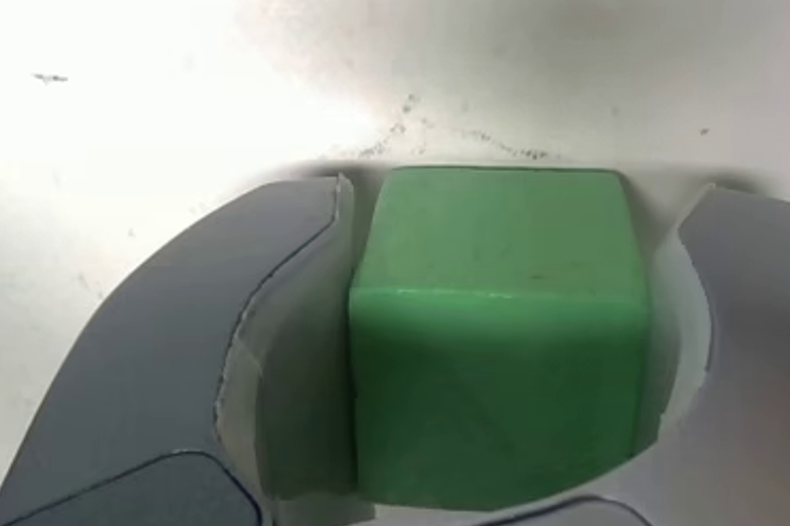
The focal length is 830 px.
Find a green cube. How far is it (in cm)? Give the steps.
Position in the image: (497, 299)
Edge pixels: (352, 338), (646, 338)
Apparent size = 646 - 352 = 294 px
Real size ~ 3.9 cm
Depth = focal length * real size / apparent size = 830 * 3.9 / 294 = 11.0 cm
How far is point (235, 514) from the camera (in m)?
0.07
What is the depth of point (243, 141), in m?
0.15
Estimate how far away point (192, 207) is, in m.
0.16
